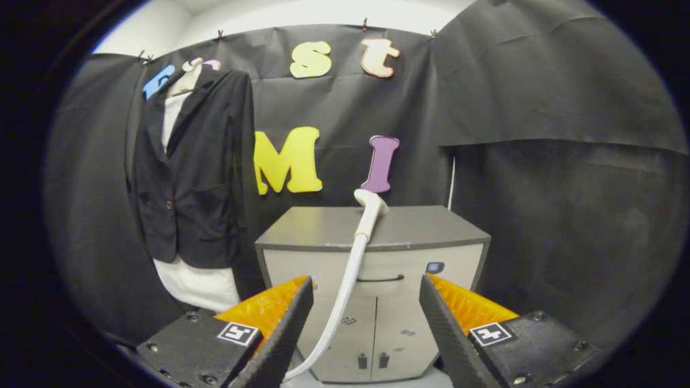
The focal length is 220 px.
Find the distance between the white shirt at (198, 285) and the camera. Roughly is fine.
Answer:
That's 0.47 metres.
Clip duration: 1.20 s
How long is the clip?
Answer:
The clip lasts 1.20 s.
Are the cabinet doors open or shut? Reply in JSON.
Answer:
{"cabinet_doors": "shut"}
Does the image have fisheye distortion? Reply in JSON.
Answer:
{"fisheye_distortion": true}
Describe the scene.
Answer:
A two-fingered gripper with orange and black jaws faces a small grey cabinet in a space lined with black sheeting. A dark jacket over a white garment hangs on the left, and colourful letters are fixed to the back wall. A white device with a long hose rests on the cabinet.
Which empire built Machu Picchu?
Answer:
Machu Picchu was built by the Inca Empire.
